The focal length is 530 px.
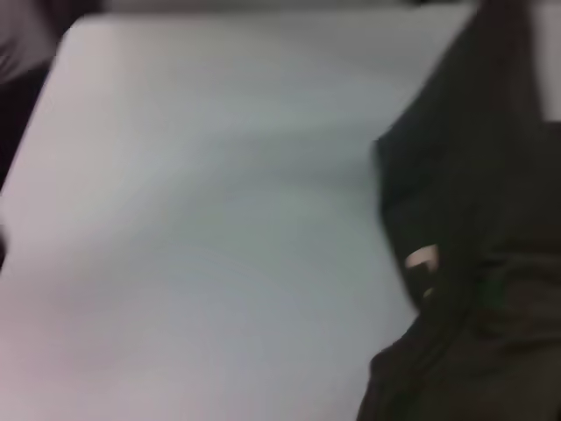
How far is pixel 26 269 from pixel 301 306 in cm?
22.7

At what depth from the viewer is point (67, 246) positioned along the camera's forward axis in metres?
0.458

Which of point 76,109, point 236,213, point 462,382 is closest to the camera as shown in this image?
point 462,382

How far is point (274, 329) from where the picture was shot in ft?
1.287

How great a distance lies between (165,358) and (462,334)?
8.34 inches

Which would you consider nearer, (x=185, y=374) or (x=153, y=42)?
(x=185, y=374)

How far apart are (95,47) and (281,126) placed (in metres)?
0.302

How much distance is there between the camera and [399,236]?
1.512ft

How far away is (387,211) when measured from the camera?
0.486 m

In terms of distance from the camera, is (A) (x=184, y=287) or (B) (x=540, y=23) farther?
(B) (x=540, y=23)

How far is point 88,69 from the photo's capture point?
0.673 metres

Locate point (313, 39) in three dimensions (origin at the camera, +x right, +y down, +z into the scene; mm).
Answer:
(39, -240, 744)

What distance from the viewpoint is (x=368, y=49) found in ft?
2.377

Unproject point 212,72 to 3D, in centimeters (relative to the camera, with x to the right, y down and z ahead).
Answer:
(-9.2, -17.7, 67.5)

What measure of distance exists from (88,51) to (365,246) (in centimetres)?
47.8

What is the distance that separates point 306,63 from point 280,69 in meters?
0.038

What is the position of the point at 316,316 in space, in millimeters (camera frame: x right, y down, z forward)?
(24, 79, 401)

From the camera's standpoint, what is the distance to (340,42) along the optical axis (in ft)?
2.423

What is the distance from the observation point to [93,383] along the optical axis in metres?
0.362

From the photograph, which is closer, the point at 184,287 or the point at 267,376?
the point at 267,376

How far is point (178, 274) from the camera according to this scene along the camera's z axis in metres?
0.434

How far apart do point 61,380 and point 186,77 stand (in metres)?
0.413

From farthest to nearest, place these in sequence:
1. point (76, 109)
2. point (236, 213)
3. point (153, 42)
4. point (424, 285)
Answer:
point (153, 42), point (76, 109), point (236, 213), point (424, 285)
